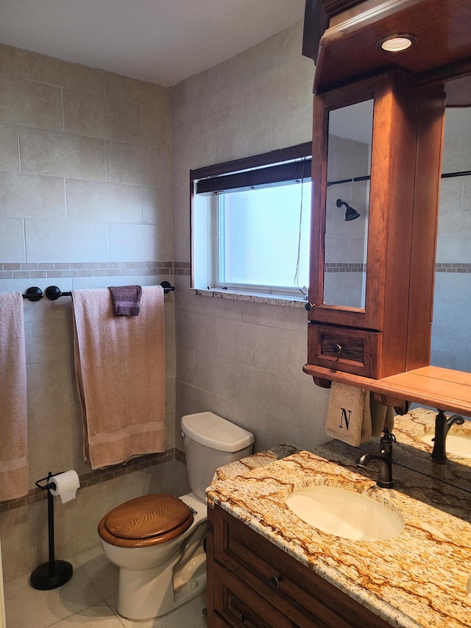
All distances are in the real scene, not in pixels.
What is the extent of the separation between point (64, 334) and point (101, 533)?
927mm

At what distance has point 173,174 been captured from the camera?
2.59 meters

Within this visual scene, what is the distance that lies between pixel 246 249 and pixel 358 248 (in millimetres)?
1098

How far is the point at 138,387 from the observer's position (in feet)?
8.07

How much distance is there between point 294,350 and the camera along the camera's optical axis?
1.94 meters

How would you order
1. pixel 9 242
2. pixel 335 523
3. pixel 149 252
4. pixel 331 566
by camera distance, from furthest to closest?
pixel 149 252, pixel 9 242, pixel 335 523, pixel 331 566

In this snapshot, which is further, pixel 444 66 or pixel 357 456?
pixel 357 456

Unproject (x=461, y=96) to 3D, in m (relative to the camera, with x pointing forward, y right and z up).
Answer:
(1.22, 0.59, 0.57)

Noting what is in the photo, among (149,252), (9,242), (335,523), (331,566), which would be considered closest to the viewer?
(331,566)

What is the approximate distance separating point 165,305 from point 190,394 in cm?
52

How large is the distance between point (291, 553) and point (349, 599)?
164 mm

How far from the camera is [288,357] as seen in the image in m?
1.97

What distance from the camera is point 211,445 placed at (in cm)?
210

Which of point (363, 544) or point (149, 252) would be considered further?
point (149, 252)

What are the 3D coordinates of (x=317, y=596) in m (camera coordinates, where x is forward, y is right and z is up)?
(1.13, 0.20, -0.69)

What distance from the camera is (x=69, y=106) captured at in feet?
7.25

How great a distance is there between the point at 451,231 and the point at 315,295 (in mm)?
420

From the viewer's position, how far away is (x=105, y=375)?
2.32 meters

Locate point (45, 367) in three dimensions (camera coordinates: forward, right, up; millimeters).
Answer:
(2234, -914, -255)

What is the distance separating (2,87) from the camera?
2.03m

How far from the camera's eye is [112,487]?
2.51 meters

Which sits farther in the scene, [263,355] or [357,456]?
[263,355]

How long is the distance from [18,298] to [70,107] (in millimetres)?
945
